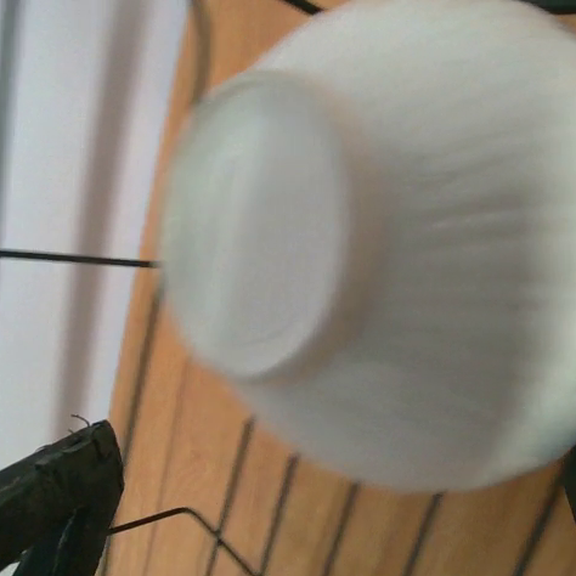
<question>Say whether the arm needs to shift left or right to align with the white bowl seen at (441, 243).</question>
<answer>right</answer>
